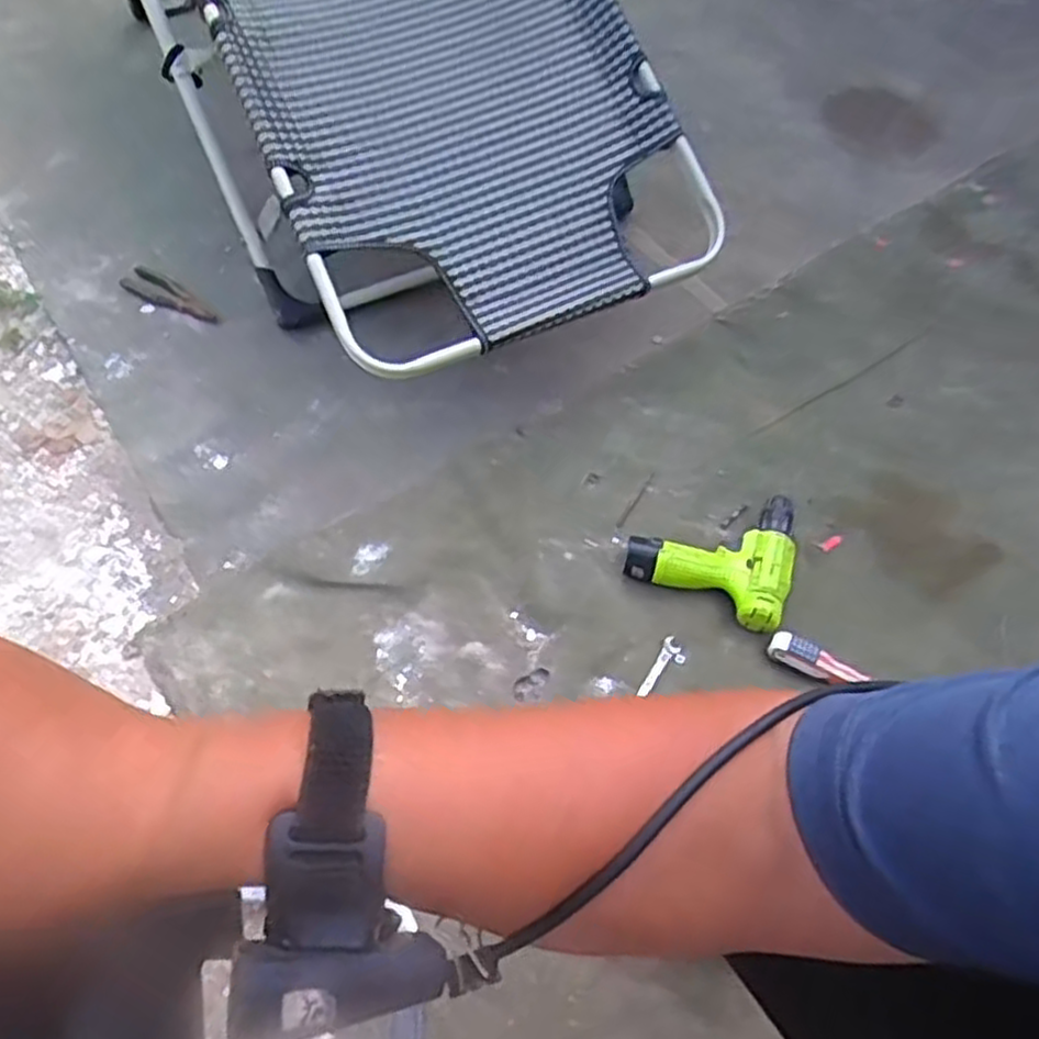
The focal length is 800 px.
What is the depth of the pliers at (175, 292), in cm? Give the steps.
Edges: (127, 276), (219, 322)
Actual size parallel to the image plane ≈ 15.0 cm
Size in the image = sqrt((219 - 127)^2 + (322 - 276)^2) = 103 px
Depth = focal length * actual size / size in the image = 800 * 15.0 / 103 = 116.5 cm
